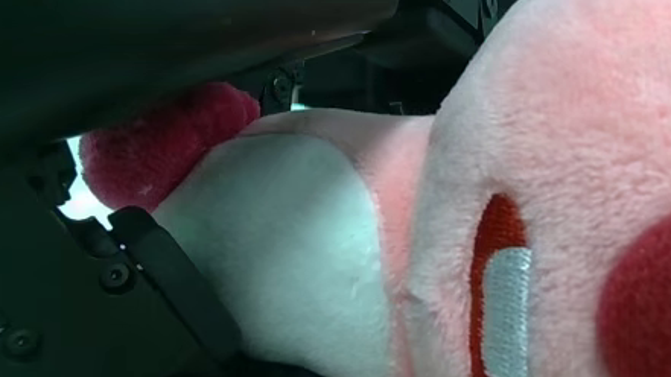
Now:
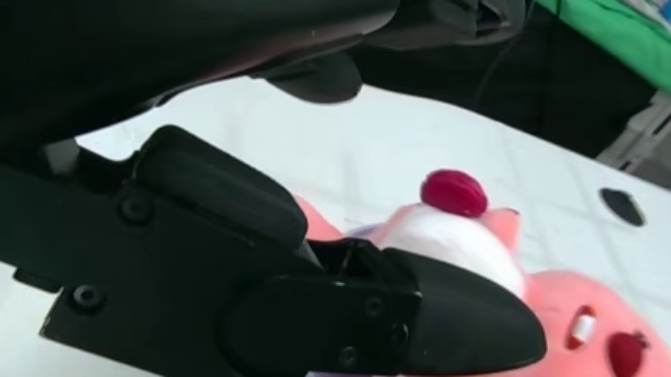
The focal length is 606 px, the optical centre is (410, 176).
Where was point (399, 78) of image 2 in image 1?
hidden
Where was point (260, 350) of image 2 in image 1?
on the gripper
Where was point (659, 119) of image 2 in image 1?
out of view
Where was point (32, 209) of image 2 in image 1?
on the gripper
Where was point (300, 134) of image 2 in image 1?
hidden
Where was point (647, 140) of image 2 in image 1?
out of view
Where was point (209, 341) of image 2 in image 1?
on the gripper
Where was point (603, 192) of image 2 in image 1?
out of view
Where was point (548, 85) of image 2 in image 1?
out of view
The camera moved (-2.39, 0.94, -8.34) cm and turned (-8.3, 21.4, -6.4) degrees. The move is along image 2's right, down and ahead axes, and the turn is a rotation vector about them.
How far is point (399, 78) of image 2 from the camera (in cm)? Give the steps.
Same point in image 1: hidden, so can't triangulate
Estimated depth ≈ 90.7 cm
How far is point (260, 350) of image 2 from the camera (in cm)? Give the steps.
Same point in image 1: it moves with the camera, so can't triangulate
Estimated depth ≈ 9.2 cm
